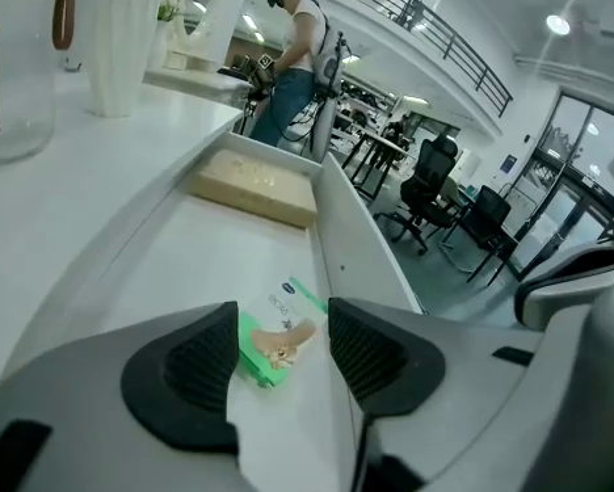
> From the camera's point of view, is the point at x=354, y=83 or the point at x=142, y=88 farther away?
For the point at x=142, y=88 versus the point at x=354, y=83, the deeper object is the point at x=354, y=83.
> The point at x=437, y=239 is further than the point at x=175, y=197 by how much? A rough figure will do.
Along the viewing axis, the point at x=437, y=239 lies beyond the point at x=175, y=197 by 233 centimetres.
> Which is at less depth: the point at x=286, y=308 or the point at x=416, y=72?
Measured from the camera, the closer of the point at x=286, y=308 and the point at x=416, y=72 is the point at x=286, y=308.
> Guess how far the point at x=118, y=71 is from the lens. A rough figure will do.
The estimated depth of the point at x=118, y=71 from the camera is 10 centimetres.
